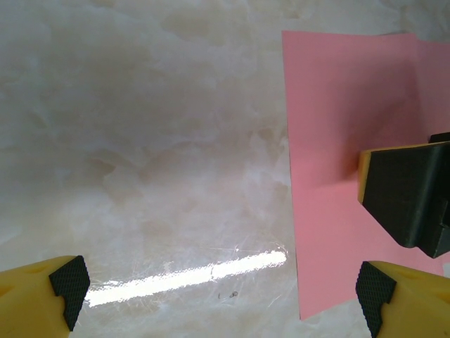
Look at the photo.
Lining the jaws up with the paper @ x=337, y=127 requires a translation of 0.081 m to the right and 0.015 m up.
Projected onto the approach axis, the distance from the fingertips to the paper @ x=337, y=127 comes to 0.119 m.
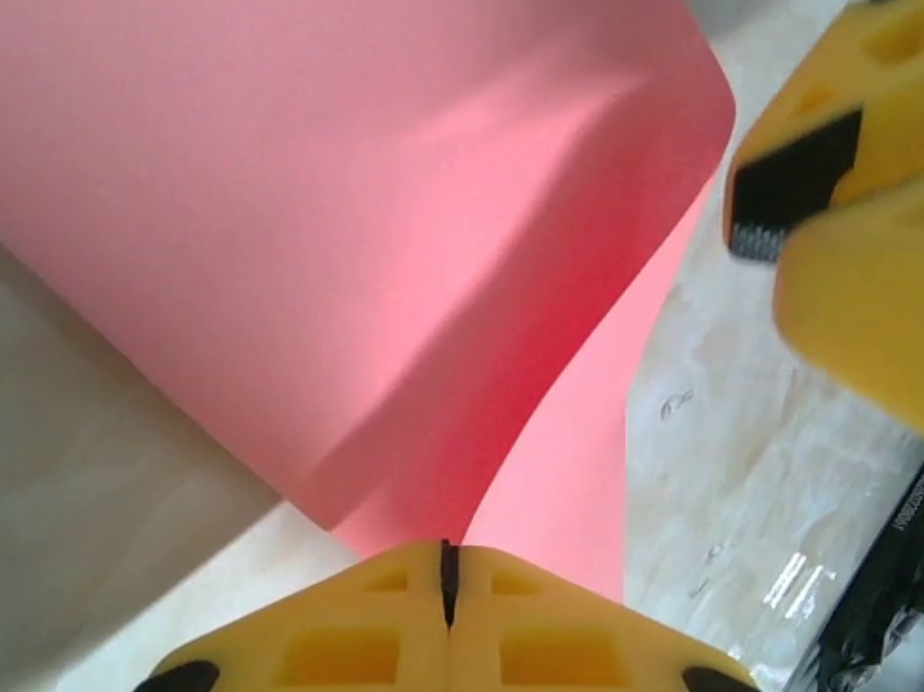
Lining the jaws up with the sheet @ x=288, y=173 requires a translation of 0.020 m to the left and 0.047 m up.
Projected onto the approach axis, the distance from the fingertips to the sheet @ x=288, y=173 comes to 0.019 m.
